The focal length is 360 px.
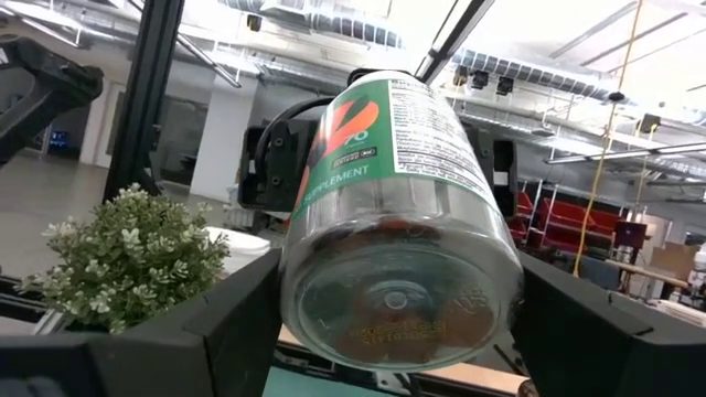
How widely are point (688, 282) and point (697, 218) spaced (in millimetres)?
2410

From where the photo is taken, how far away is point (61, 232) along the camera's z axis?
1.071 ft

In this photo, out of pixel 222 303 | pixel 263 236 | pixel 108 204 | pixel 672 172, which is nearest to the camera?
pixel 222 303

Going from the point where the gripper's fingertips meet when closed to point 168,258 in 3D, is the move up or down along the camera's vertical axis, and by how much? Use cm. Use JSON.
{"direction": "down", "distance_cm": 3.7}

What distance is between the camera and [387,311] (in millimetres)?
86

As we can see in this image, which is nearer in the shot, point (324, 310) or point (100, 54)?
point (324, 310)

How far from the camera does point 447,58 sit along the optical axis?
277.5 cm

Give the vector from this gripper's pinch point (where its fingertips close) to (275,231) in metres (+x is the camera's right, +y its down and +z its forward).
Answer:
(-0.609, 0.215, 2.584)

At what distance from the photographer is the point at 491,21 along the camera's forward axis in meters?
3.33

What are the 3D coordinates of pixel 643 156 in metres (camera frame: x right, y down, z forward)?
(3.613, -0.551, 4.389)

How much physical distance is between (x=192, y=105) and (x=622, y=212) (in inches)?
224.06

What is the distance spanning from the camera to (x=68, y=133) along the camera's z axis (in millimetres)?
4251

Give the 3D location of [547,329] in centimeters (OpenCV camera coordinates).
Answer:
(4.3, 2.9, 7.9)

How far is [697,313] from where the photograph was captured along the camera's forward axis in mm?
2307

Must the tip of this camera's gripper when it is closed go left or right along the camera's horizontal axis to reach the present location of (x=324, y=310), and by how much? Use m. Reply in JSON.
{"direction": "left", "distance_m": 0.018}

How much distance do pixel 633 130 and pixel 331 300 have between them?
5.38 metres

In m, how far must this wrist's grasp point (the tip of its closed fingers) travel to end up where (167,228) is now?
0.31

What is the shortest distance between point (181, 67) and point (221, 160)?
1.31 m

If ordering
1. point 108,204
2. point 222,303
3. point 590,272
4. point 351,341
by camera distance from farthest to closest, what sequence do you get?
point 590,272
point 108,204
point 351,341
point 222,303

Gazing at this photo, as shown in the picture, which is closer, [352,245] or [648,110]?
[352,245]

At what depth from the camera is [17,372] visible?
0.04m

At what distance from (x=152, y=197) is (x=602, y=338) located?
1.346 feet

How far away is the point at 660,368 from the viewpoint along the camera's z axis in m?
0.05

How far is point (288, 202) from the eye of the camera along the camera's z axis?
213 mm

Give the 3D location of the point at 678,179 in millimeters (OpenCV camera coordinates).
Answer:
(4182, -270, 4528)

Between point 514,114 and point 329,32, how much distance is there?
7.885 feet

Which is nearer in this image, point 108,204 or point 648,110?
point 108,204
